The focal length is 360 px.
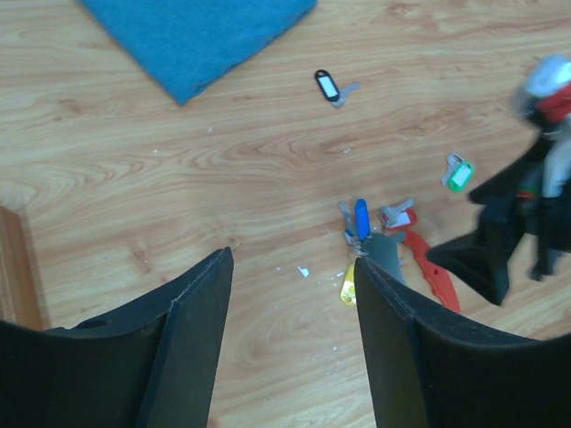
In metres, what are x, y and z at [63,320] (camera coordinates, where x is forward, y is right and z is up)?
(0.328, -0.205, -0.098)

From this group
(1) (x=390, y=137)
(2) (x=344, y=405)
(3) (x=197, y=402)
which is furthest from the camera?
(1) (x=390, y=137)

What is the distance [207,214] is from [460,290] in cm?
31.2

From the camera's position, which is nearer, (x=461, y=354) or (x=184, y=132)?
(x=461, y=354)

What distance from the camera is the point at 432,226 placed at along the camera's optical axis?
0.439 meters

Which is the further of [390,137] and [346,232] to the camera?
[390,137]

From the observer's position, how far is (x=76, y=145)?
37.2cm

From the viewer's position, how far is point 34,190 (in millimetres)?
352

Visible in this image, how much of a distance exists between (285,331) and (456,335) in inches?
12.48

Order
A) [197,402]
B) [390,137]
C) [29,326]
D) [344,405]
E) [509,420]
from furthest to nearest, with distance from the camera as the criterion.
[390,137] > [344,405] > [29,326] > [197,402] > [509,420]

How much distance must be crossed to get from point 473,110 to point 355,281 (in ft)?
1.531

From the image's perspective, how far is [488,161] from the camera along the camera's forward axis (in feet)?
1.592

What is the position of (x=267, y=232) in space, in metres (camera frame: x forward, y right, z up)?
(0.391, -0.020, -0.021)

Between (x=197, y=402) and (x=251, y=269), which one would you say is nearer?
(x=197, y=402)

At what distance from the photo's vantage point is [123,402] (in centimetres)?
6.2

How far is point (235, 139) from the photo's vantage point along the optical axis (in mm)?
412

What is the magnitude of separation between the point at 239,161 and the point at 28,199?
8.33 inches

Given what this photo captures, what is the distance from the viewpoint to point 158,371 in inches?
2.82

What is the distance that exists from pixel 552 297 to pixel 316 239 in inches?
12.86

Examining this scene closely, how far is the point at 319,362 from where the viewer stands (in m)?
0.366

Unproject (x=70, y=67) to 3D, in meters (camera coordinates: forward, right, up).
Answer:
(0.393, -0.236, 0.160)

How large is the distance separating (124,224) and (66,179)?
0.074 meters

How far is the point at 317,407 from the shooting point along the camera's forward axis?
355 mm
